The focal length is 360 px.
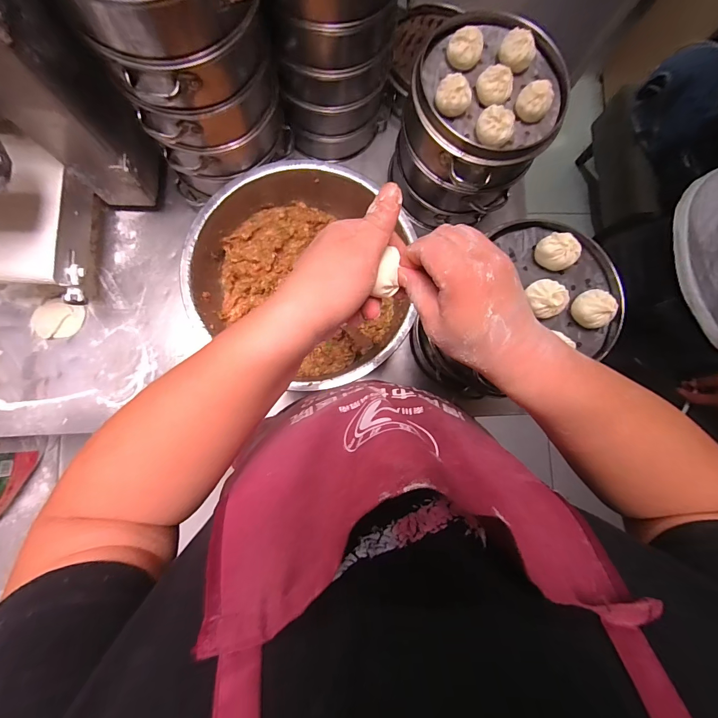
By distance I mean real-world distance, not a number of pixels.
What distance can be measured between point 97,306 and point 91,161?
22.9 cm

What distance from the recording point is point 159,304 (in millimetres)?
632

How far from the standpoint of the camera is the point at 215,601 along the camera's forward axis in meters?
0.171

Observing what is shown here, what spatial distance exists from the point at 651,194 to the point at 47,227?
176.7 cm

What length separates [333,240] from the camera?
0.250 meters

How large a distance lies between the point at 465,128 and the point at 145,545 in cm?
53.5

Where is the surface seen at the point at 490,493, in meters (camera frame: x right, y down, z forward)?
(0.088, 0.090, 0.239)

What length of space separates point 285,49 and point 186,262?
323 mm

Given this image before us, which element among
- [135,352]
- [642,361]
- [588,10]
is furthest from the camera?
[642,361]

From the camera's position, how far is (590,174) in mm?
1674

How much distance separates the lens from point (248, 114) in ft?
1.595

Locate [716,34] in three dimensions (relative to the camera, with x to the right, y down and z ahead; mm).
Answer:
(1296, -1178, 1297)

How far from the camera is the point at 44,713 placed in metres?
0.143

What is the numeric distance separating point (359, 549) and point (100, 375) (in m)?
0.601

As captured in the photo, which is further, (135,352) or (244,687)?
(135,352)

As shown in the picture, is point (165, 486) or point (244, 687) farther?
point (165, 486)

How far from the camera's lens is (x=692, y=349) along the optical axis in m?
0.758

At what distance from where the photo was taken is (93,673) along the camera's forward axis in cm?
15.2

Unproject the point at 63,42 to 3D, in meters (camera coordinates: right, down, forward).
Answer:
(-0.333, -0.357, 0.404)

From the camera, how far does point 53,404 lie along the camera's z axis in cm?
59.9

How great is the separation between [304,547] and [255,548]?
0.027 m

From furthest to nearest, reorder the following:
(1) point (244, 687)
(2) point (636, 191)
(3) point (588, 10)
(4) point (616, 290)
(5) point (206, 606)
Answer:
(2) point (636, 191) → (3) point (588, 10) → (4) point (616, 290) → (5) point (206, 606) → (1) point (244, 687)

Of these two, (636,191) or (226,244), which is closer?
(226,244)
